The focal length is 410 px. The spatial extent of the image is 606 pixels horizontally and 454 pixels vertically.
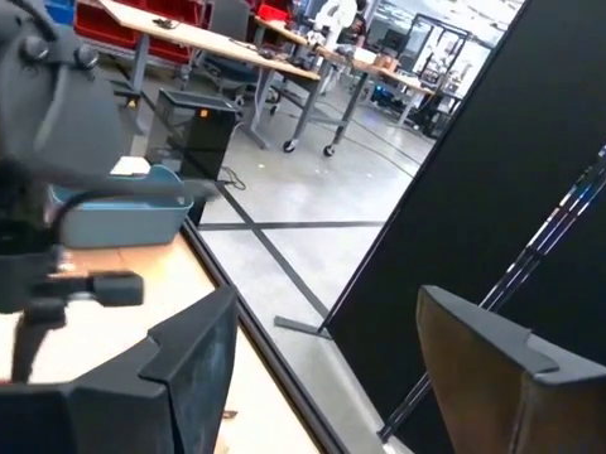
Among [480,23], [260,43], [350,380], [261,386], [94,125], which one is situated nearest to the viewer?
[94,125]

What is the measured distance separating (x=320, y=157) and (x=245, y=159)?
3.383 feet

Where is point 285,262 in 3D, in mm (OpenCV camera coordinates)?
(-102, 205, 2323)

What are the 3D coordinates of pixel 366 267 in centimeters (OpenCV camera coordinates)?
(26.6, 17.4, 175.1)

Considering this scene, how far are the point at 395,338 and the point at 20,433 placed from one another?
1.66 metres

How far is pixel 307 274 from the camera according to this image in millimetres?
2311

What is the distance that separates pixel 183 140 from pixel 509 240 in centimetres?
199.3

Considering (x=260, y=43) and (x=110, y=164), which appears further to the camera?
(x=260, y=43)

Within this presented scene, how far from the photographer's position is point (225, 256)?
2157 millimetres

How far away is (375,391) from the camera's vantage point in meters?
1.66

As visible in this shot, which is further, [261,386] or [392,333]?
[392,333]

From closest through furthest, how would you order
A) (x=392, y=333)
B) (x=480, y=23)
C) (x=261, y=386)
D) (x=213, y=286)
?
(x=261, y=386)
(x=213, y=286)
(x=392, y=333)
(x=480, y=23)

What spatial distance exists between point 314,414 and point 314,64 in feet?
12.04

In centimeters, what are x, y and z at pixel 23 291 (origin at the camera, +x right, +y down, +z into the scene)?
(-14.5, 3.4, 20.0)

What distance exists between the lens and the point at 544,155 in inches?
47.38

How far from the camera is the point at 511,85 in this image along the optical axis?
51.25 inches

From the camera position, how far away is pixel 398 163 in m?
4.82

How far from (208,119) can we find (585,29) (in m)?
1.99

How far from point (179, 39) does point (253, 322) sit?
9.163ft

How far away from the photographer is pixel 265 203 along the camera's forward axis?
287.0 cm

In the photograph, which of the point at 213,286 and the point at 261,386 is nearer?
the point at 261,386

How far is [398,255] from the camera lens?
1616 mm

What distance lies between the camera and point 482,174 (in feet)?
4.44
